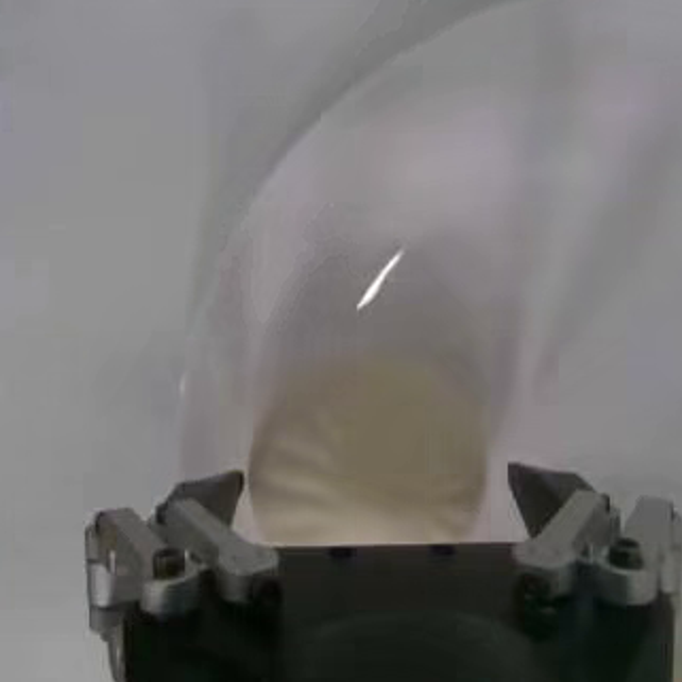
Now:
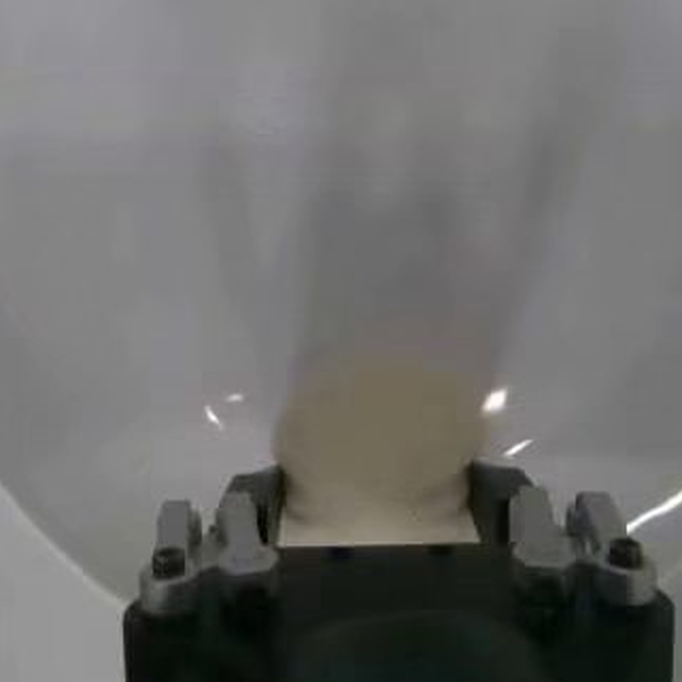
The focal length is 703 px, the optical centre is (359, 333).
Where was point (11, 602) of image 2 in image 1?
out of view
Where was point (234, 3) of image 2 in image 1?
[510, 247]
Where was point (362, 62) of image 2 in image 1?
[624, 319]
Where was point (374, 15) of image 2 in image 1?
[645, 277]
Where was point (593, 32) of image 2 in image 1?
out of view
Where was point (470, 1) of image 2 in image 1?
out of view
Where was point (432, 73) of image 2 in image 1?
out of view
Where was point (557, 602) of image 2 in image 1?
on the gripper
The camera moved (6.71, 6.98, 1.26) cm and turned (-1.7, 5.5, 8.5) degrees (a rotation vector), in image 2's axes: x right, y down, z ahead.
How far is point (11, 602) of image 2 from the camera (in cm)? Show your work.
Same point in image 1: out of view, so can't triangulate
Depth ≈ 26.3 cm
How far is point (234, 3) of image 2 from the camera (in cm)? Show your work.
Same point in image 1: (510, 247)
Lens distortion: small
Without the rotation = (510, 247) rotated by (1.7, -5.5, -8.5) degrees = (426, 211)
Disparity in y = 211 - 3 = 208 px
Pixels from centre = 211 - 333 = -122 px
Depth = (focal length · move down - pixels from centre · move ahead) / disparity = (703 · 6.98 - (-122) · 1.26) / 208 = (4906.94 - (-153.72)) / 208 = 5060.66 / 208 = 24.3 cm
